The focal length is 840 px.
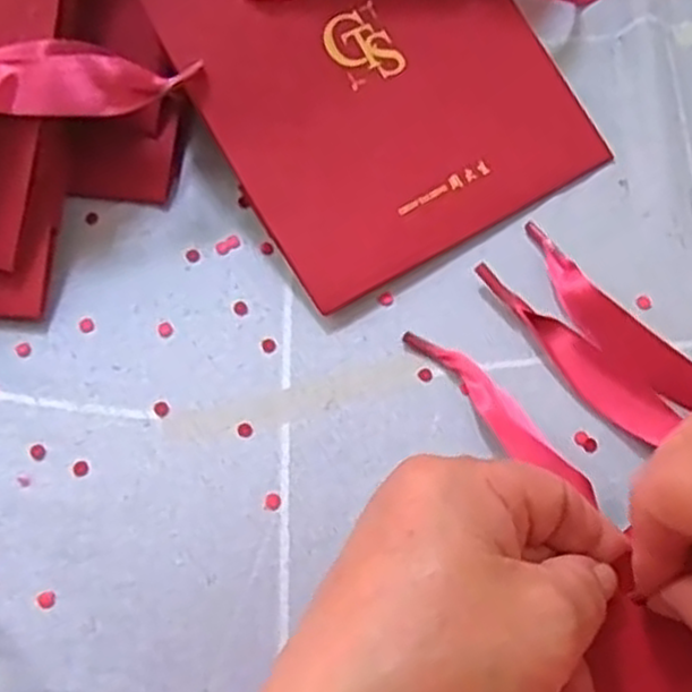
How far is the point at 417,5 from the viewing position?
0.35 meters

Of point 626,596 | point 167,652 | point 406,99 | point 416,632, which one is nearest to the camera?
point 416,632

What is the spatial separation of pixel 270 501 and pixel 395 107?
16.6 cm

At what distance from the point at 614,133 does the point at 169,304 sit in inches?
7.75

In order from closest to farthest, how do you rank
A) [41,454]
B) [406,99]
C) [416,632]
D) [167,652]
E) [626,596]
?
[416,632] → [626,596] → [167,652] → [41,454] → [406,99]

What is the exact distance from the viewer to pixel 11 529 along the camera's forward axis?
11.76 inches

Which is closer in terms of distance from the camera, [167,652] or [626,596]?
[626,596]

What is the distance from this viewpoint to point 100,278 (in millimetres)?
343

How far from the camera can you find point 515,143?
341 millimetres

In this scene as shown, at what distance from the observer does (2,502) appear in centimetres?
30.4

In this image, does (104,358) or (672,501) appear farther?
(104,358)

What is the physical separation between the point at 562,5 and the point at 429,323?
172 mm

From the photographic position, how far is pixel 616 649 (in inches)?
9.16

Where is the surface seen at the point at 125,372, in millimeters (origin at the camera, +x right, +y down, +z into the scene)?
(-81, 10, 322)

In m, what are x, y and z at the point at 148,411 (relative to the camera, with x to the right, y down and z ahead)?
(-0.071, 0.025, 0.314)

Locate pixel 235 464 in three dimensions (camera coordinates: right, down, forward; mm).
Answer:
(-39, 43, 301)

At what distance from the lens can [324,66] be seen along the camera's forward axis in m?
0.34

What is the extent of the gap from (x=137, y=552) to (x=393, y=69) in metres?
0.21

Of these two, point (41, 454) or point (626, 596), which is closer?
point (626, 596)

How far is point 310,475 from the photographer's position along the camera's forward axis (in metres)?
0.30

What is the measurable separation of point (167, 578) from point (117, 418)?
6.3cm

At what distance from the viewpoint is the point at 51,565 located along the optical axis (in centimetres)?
29.3

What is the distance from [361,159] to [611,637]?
20.3 centimetres
